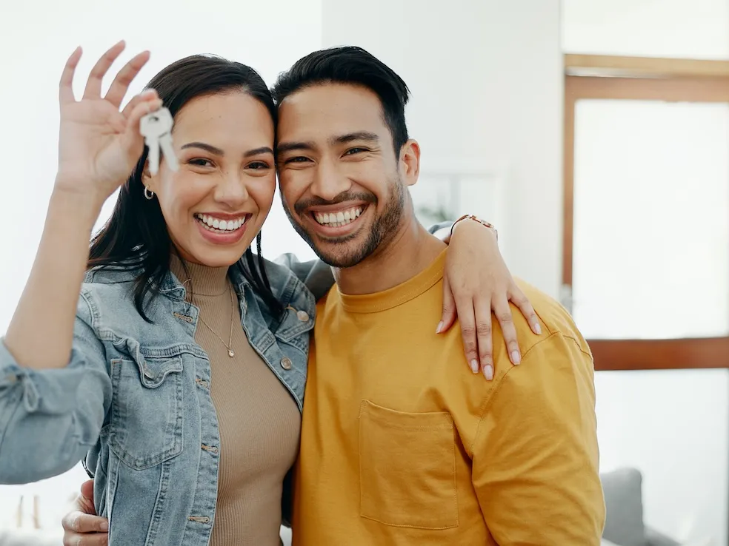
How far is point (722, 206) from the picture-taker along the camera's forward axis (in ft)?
11.5

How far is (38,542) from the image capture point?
6.88ft

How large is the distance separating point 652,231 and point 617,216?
7.0 inches

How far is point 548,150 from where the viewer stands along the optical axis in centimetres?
332

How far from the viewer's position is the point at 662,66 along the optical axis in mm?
3357

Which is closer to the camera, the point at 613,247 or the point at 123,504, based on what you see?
the point at 123,504

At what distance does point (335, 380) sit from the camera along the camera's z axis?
1336mm

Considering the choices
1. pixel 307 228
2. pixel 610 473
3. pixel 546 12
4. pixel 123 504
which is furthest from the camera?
pixel 546 12

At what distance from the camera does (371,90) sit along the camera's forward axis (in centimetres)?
141

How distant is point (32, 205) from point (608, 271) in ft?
8.01

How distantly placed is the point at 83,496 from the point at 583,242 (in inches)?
103

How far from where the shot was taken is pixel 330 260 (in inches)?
54.4

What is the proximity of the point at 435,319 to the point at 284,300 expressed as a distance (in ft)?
1.03

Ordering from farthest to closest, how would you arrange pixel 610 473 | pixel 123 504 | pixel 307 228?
pixel 610 473, pixel 307 228, pixel 123 504

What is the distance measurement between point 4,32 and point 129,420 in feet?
7.16

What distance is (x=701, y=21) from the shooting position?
3467 millimetres

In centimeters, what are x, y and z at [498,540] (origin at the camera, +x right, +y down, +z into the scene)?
(22, 43, 122)

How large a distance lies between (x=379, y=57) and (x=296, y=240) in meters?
0.84

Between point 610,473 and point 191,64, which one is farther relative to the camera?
point 610,473

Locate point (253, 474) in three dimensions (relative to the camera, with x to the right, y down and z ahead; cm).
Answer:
(-18, 32, 122)

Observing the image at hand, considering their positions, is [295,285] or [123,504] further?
[295,285]

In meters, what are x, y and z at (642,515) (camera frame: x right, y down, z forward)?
(1.01, 0.88, 2.77)

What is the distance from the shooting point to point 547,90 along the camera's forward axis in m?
3.29
